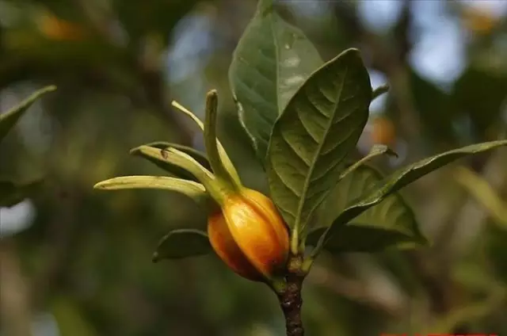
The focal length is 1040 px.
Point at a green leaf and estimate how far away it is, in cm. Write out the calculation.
Position in the image: (318, 136)
Opposite edges: (283, 215), (356, 49)
Size in pixels = sqrt((356 - 283)**2 + (215 - 49)**2) = 181 px
Physical size ~ 5.2 cm
Distance from the camera = focal length * physical size / size in pixels = 1040 * 5.2 / 181 = 29.9 cm
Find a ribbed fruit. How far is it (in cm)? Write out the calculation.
Position in the image: (249, 235)
Opposite edges: (230, 196), (269, 276)
Size in pixels = sqrt((269 - 230)**2 + (276 - 196)**2) = 89 px
Physical size ~ 2.5 cm
Distance from the camera = focal length * physical size / size in pixels = 1040 * 2.5 / 89 = 29.2 cm
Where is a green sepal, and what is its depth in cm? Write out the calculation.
Position in the image: (158, 185)
Opposite edges: (93, 185), (207, 192)
Size in pixels = sqrt((207 - 93)**2 + (192 - 185)**2) = 114 px
Physical size ~ 3.2 cm
Distance from the camera = focal length * physical size / size in pixels = 1040 * 3.2 / 114 = 29.2 cm
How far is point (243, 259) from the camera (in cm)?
29.0
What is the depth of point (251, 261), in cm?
28.9
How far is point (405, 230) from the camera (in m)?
0.349
